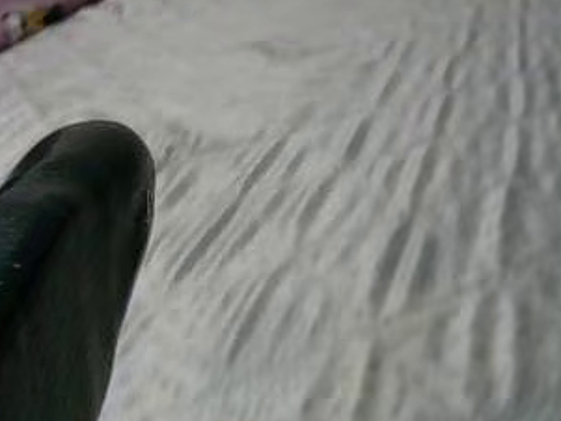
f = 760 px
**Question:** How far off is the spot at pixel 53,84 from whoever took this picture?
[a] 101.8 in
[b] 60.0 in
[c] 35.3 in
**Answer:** c

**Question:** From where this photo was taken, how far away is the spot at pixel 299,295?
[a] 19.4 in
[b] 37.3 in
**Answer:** a

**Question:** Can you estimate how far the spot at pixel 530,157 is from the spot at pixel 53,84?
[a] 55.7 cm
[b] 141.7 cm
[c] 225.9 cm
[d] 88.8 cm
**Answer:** a

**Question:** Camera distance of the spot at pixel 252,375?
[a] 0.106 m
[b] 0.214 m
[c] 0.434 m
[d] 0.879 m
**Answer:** c

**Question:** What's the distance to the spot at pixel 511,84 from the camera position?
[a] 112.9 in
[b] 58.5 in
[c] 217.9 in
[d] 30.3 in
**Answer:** d

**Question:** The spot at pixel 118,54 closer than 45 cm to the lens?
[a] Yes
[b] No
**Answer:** b

